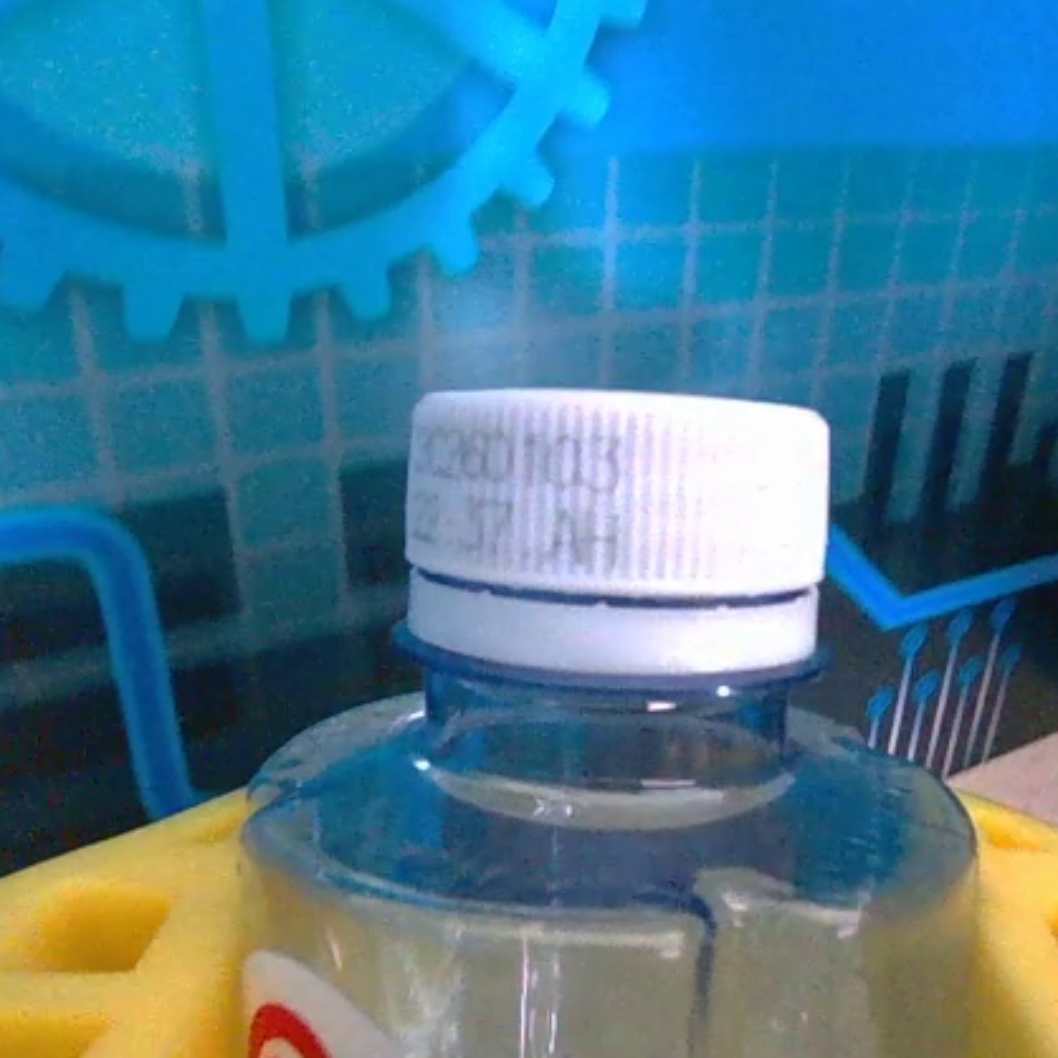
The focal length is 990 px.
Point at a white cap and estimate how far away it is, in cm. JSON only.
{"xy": [598, 532], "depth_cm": 6.8}
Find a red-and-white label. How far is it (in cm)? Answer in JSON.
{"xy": [310, 1041], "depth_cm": 6.0}
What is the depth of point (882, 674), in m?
0.571
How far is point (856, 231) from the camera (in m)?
0.433
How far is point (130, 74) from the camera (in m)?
0.286
